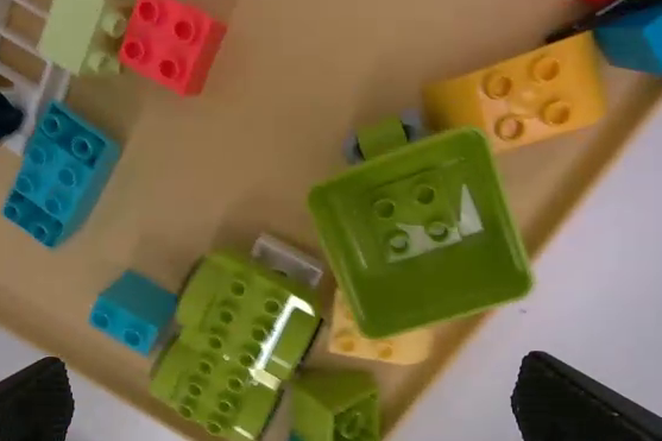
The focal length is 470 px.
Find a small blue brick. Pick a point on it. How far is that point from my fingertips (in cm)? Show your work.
Where the fingertips would meet: pixel (294, 380), depth ≈ 9.5 cm
Small blue brick: pixel (132, 310), depth ≈ 21.5 cm
Forward = object depth - fingertip depth = 21.5 - 9.5 = 12.0 cm
Right of the fingertips ≈ -7.5 cm
Down from the fingertips ≈ 1.1 cm
Distance = √(forward² + right² + down²) = √(12.0² + (-7.5)² + 1.1²) = 14.2 cm
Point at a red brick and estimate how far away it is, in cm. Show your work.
Location: (175, 43)
Opposite edges: (128, 25), (212, 61)
Span in pixels = √((212 - 128)² + (61 - 25)²) = 91 px
Physical span ≈ 3.6 cm
Depth = focal length × physical span / span in pixels = 470 × 3.6 / 91 = 18.6 cm
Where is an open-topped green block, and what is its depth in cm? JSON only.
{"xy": [417, 239], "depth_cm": 18.2}
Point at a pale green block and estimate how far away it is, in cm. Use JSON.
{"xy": [79, 23], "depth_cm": 18.0}
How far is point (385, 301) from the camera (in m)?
0.181
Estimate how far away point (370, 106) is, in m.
0.200
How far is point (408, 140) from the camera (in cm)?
18.5
